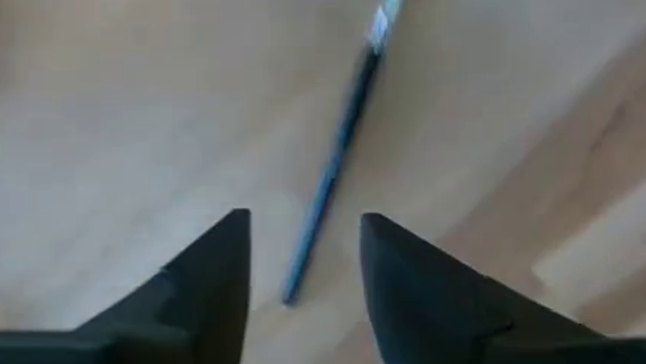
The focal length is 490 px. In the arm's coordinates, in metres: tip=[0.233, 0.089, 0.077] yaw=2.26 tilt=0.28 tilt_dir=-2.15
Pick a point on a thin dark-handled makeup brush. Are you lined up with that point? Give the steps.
Thin dark-handled makeup brush: at (341, 156)
Going straight down, the gripper lands at: (315, 187)
Gap right in the picture ≈ 0.010 m
Gap up in the picture ≈ 0.012 m
Picture right, in the arm's axes = (cos(yaw), sin(yaw)) = (cos(2.26), sin(2.26)) = (-0.636, 0.772)
Picture up, in the arm's axes = (-sin(yaw), cos(yaw)) = (-0.772, -0.636)
Move = gap right × picture right + gap up × picture up = 0.010 × (-0.636, 0.772) + 0.012 × (-0.772, -0.636) = (-0.016, 0.000) m
Target = tip + move = (0.233, 0.089) + (-0.016, 0.000) = (0.217, 0.089) m
Distance to move = √((-0.016)² + 0.000²) = 0.016 m
Lined up (within 0.02 m)? 0.016 < 0.02, so yes
